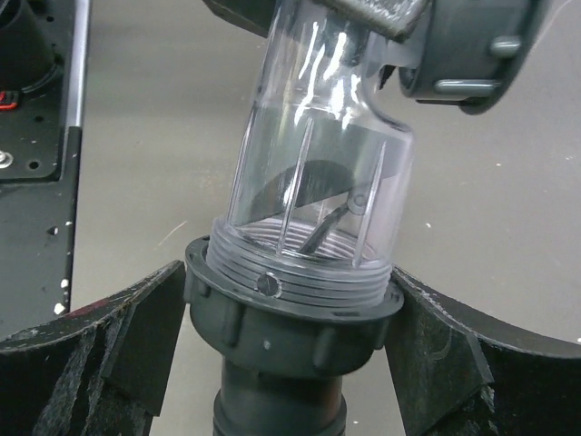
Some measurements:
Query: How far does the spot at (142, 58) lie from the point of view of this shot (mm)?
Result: ~318 mm.
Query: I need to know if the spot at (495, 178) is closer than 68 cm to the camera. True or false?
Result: True.
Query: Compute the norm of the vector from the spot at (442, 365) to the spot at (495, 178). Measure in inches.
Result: ~12.2 in.
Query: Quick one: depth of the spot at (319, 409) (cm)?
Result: ~10.5 cm.
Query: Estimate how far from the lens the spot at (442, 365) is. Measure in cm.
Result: ~8.6 cm.
